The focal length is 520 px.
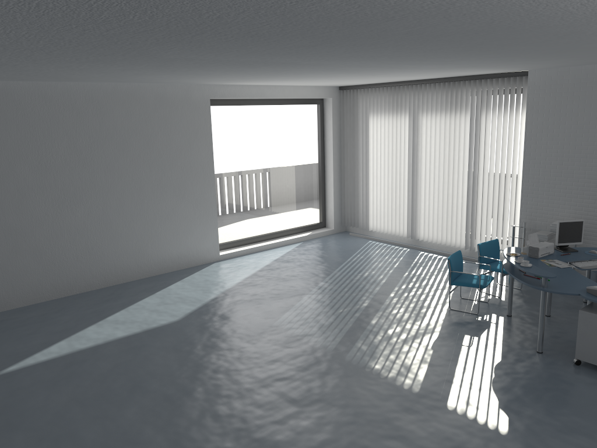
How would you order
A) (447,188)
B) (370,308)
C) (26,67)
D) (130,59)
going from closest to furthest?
(130,59)
(26,67)
(370,308)
(447,188)

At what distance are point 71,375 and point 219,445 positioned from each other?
7.12ft

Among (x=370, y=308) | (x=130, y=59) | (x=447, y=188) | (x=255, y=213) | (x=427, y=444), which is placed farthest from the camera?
(x=255, y=213)

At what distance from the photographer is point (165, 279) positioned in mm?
8661

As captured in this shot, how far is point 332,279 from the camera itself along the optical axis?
843cm

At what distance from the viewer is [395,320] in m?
6.68

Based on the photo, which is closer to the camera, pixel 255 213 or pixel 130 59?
pixel 130 59

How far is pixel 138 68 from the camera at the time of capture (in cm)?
584

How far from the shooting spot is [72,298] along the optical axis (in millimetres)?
7882

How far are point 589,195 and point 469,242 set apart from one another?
2.29 metres

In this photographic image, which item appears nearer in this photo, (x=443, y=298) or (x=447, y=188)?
(x=443, y=298)

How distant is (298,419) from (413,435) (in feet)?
3.27

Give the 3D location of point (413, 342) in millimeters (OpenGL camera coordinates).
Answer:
(1336, -1383, -6029)

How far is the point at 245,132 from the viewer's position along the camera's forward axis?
33.1 feet

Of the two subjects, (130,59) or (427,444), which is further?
(130,59)

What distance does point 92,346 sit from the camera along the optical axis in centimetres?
619

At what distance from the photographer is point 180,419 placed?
15.2 ft

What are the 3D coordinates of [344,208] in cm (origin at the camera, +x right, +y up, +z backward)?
(103, 35, -1161)

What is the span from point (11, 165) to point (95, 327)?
8.54 feet

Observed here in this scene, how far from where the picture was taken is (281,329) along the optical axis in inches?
256

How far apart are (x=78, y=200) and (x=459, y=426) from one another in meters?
6.24

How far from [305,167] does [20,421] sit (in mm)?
7680

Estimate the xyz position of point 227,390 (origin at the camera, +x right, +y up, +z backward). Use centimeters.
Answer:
(-70, -164, -510)
